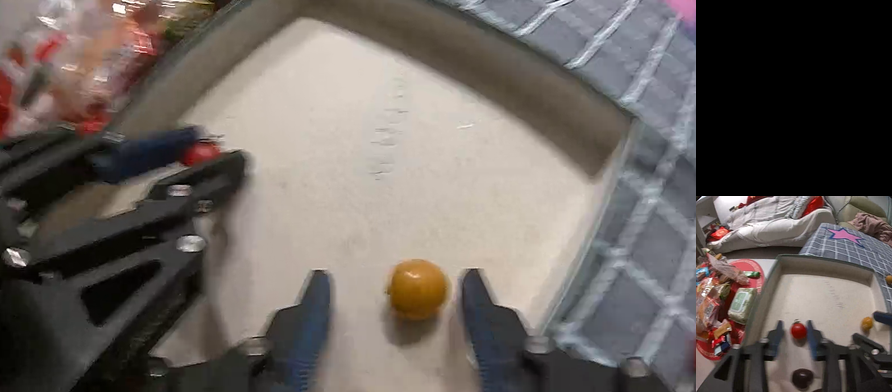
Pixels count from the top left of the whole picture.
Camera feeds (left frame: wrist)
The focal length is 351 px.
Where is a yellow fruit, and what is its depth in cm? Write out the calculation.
Pixel: (418, 288)
Opposite edges: (386, 288), (449, 292)
Apparent size = sqrt((449 - 386)^2 + (292 - 288)^2) = 63 px
Real size ≈ 2.2 cm
Distance = focal length * real size / apparent size = 351 * 2.2 / 63 = 12.3 cm
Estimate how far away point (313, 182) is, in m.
0.152
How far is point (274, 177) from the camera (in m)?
0.154
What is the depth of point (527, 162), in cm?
15.3
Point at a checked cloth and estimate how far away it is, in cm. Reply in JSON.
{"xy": [659, 122], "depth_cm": 16.1}
